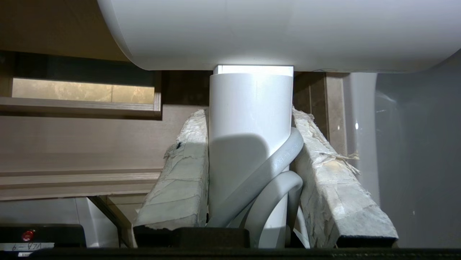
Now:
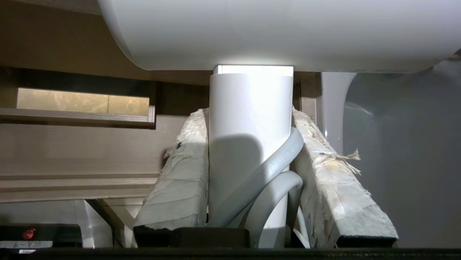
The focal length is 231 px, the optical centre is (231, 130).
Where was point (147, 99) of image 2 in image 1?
[152, 89]
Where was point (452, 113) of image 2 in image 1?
out of view
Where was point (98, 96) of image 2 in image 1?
[101, 87]
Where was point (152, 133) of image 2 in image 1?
[158, 125]
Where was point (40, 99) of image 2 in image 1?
[38, 89]
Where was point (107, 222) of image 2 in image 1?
[112, 222]
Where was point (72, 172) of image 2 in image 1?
[74, 168]
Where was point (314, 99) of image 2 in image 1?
[338, 81]
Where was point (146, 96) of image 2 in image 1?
[151, 85]
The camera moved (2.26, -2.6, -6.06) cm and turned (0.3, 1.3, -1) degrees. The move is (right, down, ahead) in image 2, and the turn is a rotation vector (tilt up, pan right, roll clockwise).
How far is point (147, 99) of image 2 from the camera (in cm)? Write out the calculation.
Match in image 1: (152, 89)
Lens distortion: small
With the camera's turn undone = (152, 89) rotated by (-0.3, -1.3, 1) degrees = (147, 88)
Disparity in y = 88 - 99 = -11 px
Pixels from centre = 88 - 130 = -42 px
Depth = (focal length × move down - pixels from centre × move ahead) / disparity = (231 × (-2.6) - (-42) × (-6.06)) / (-11) = (-600.6 - 254.52) / (-11) = -855.12 / (-11) = 77.7 cm
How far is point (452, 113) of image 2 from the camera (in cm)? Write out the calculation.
Match in image 1: out of view, so can't triangulate
Estimated depth ≈ 78.8 cm
